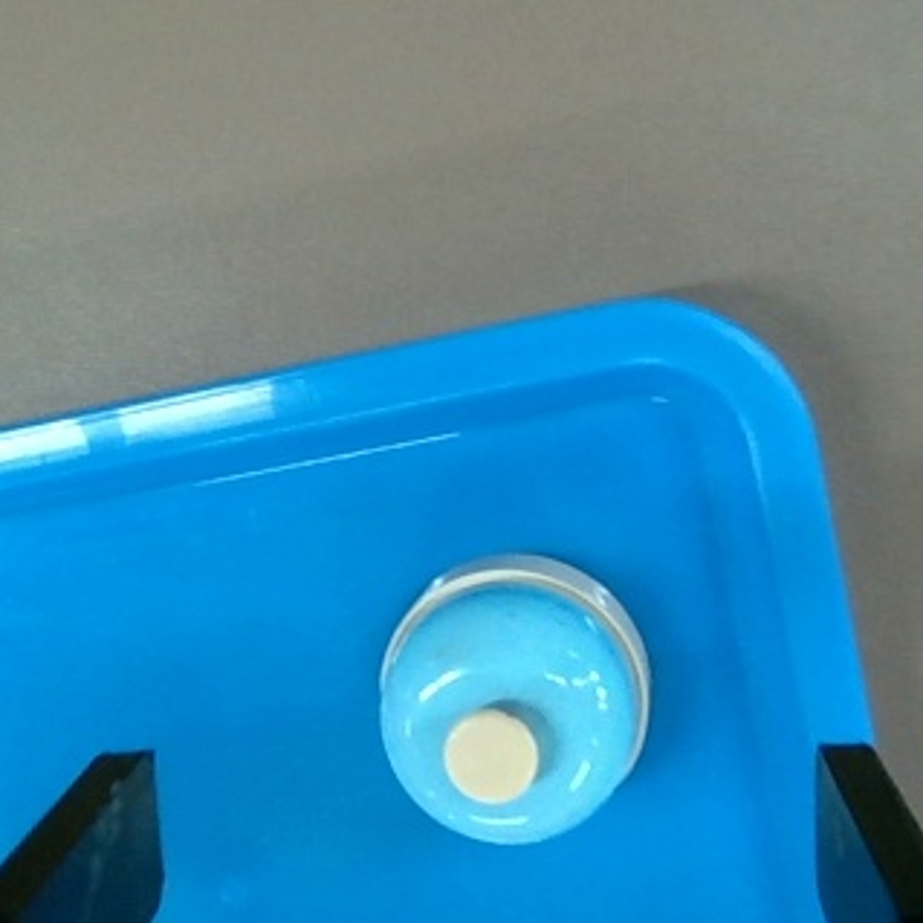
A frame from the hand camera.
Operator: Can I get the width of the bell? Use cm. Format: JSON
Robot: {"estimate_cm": 6.1}
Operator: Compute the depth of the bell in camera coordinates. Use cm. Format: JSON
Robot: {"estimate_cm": 23.8}
